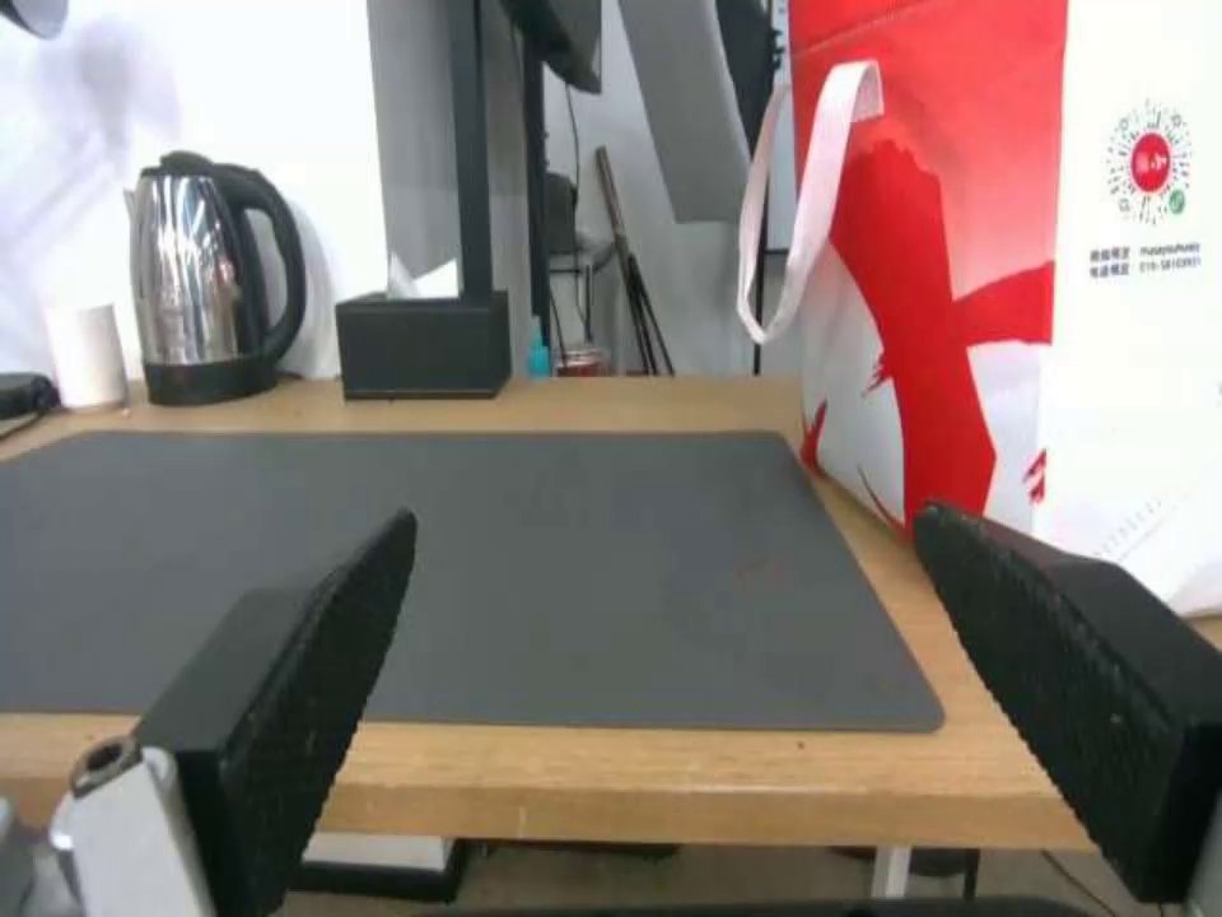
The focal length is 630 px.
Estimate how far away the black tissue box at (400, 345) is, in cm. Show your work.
Real size ≈ 21.5 cm
Opposite edges: (339, 347), (510, 344)
Apparent size = √((510 − 339)² + (347 − 344)²) = 171 px
Depth = focal length × real size / apparent size = 630 × 21.5 / 171 = 79.2 cm
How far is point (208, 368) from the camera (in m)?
0.787
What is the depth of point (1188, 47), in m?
0.294
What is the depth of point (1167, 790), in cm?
6.6
